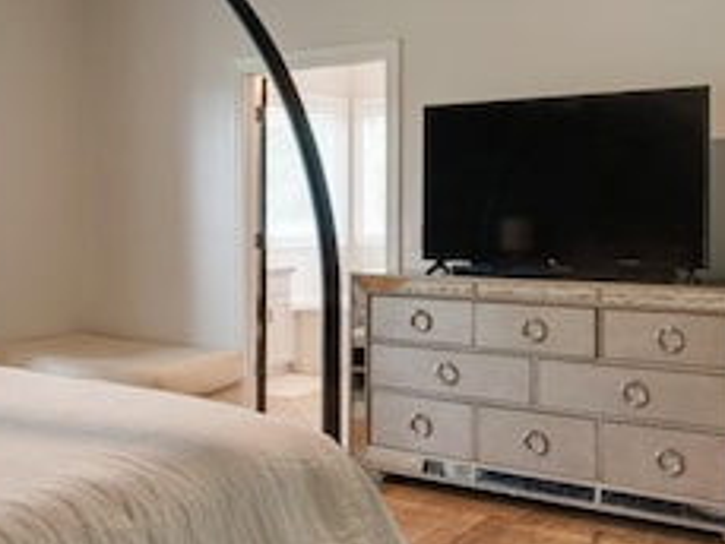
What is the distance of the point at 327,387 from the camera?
2095 mm

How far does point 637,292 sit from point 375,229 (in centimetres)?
370

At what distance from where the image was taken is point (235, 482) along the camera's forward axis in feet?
4.94

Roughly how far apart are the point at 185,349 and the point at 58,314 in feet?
2.88

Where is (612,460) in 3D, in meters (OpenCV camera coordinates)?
(0.90, 0.68, 3.81)

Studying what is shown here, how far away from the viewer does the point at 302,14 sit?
16.0 ft

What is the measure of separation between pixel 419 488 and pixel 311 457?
107 inches

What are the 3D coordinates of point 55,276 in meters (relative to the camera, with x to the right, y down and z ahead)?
(-1.80, 0.02, 5.56)

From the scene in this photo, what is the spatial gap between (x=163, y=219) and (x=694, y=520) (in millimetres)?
3131

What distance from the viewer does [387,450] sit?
4.26 metres

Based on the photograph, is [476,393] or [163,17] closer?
[476,393]

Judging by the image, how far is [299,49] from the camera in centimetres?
488

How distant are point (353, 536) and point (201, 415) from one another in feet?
1.07

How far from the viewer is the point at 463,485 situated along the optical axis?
13.7 feet

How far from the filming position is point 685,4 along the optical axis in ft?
13.1

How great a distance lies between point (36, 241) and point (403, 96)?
7.53ft

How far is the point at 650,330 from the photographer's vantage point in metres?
3.68

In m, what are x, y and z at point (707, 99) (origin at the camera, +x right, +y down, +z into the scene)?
(1.23, -0.63, 3.66)

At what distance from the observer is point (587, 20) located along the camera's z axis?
4.19 metres
